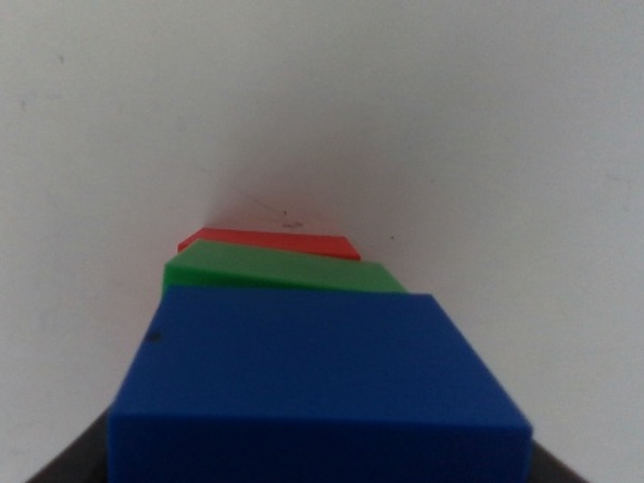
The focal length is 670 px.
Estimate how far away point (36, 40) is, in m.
0.21
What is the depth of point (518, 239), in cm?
23.0
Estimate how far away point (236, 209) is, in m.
0.22
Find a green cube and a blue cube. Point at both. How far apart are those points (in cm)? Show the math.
Green cube: pixel (282, 272), depth ≈ 15.5 cm
Blue cube: pixel (313, 418), depth ≈ 8.8 cm
Gap in the image plane ≈ 1.9 cm
Depth gap = 15.5 - 8.8 = 6.7 cm
Total distance = √(gap in the image plane² + depth gap²) = √(1.9² + 6.7²) = 7.0 cm
